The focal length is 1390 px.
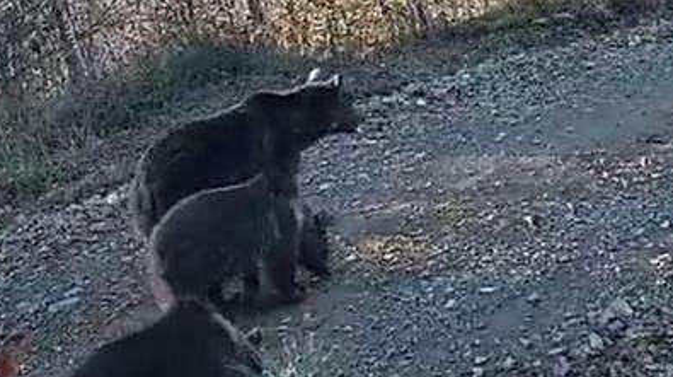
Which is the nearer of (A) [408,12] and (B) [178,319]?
(B) [178,319]

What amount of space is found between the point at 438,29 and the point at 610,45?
232 cm

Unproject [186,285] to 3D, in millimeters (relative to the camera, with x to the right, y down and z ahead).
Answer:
(-626, 406, 5867)

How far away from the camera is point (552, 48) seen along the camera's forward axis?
11.6 meters

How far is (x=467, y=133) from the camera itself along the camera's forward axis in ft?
29.5

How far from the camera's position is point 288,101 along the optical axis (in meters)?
7.26

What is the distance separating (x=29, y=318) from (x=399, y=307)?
2120mm

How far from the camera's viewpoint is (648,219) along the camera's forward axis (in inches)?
265

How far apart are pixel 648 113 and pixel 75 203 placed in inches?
147

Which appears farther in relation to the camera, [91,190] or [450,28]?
[450,28]

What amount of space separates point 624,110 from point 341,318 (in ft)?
11.2

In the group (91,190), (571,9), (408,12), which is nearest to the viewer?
(91,190)

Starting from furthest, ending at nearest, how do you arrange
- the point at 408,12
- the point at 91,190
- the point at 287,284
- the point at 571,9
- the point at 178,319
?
the point at 408,12
the point at 571,9
the point at 91,190
the point at 287,284
the point at 178,319

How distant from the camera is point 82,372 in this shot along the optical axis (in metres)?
4.89

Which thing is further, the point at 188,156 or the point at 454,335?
the point at 188,156

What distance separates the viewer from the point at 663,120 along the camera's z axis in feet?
27.9

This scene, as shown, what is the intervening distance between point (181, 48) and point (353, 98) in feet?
7.35

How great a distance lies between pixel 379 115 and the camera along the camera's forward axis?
998 cm

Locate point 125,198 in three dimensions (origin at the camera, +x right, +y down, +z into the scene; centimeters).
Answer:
(-133, 6, 885)

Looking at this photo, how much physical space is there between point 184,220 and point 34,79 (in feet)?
25.8

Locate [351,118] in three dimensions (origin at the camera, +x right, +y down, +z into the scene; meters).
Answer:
(0.08, -0.38, 7.52)

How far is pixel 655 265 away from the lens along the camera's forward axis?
6.12m

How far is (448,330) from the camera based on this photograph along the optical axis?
19.2ft
